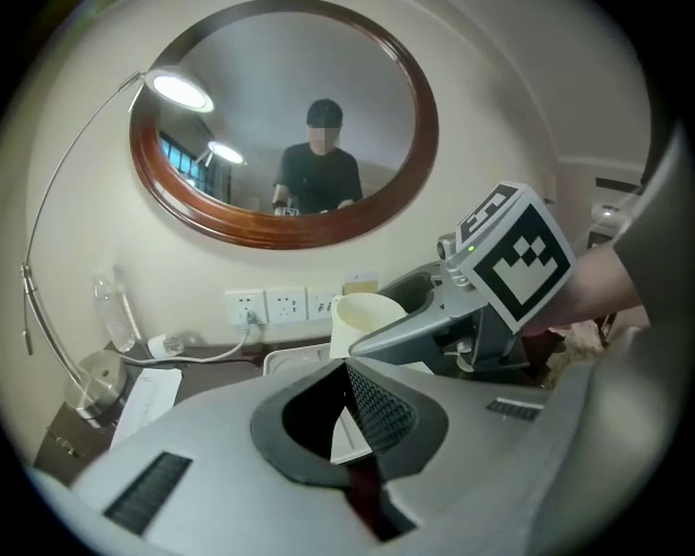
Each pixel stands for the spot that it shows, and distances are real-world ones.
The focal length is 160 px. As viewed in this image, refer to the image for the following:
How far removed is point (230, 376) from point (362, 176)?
0.517m

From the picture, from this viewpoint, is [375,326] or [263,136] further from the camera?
[263,136]

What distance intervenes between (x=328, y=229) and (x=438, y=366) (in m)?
0.411

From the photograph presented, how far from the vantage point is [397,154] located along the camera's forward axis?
351 millimetres

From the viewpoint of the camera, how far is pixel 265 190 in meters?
0.288

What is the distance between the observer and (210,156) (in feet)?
0.754

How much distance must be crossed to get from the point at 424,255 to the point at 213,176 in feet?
1.908

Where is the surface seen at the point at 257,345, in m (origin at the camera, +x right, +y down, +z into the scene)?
(-0.219, 0.185, 0.376)

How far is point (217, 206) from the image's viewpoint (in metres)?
0.256

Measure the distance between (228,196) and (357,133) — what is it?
312mm

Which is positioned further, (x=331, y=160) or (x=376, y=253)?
(x=376, y=253)

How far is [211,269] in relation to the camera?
0.301 m

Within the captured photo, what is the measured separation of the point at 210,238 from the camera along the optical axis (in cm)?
28.4

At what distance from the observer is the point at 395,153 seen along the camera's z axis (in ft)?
1.144

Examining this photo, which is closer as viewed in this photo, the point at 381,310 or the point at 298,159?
the point at 381,310

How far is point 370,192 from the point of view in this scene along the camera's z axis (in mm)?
354

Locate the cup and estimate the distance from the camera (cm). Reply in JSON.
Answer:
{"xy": [364, 318], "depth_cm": 18.7}

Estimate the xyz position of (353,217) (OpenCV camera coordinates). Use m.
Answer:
(0.023, -0.126, 0.352)
